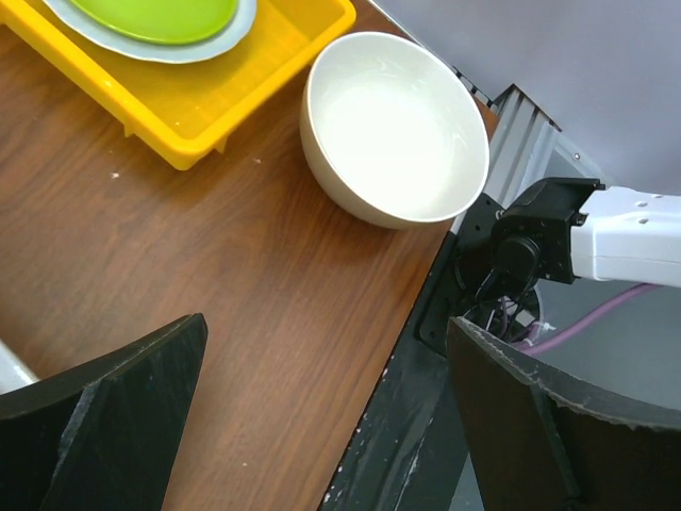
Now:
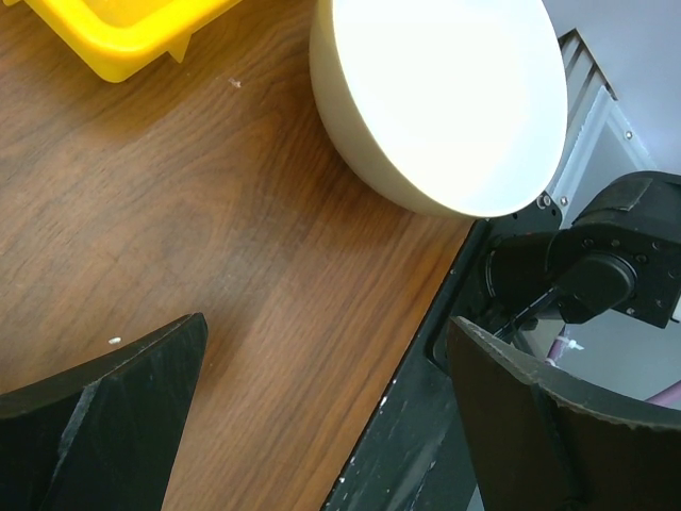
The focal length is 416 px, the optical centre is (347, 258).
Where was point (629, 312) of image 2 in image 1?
[547, 277]
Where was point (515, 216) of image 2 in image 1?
[478, 228]
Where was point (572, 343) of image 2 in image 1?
[546, 325]
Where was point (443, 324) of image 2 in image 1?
[426, 312]
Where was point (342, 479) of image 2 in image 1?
[358, 430]
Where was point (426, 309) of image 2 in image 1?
[412, 303]
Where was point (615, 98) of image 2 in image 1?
[560, 130]
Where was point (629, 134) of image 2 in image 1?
[577, 155]
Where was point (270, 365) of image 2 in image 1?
[297, 345]
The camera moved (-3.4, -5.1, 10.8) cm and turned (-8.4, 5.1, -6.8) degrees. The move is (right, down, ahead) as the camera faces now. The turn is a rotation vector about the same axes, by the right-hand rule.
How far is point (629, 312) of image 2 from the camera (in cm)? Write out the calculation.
Same point in image 1: (547, 277)
Lens distortion: small
Without the rotation = (547, 277) rotated by (8.4, -5.1, 6.8) degrees = (503, 237)
Shift in x = 503 - 629 = -126 px
Pixels from centre = 503 - 347 = 156 px
Depth = (focal length * move right - pixels from centre * move ahead) / shift = (416 * (-3.4) - 156 * 10.8) / (-126) = (-1414.4 - 1684.8) / (-126) = -3099.2 / (-126) = 24.6 cm
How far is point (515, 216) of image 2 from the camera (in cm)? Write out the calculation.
Same point in image 1: (478, 228)
Lens distortion: small
Without the rotation = (478, 228) rotated by (8.4, -5.1, 6.8) degrees = (447, 181)
Shift in x = 447 - 515 = -68 px
Pixels from centre = 447 - 347 = 100 px
Depth = (focal length * move right - pixels from centre * move ahead) / shift = (416 * (-3.4) - 100 * 10.8) / (-68) = (-1414.4 - 1080) / (-68) = -2494.4 / (-68) = 36.7 cm
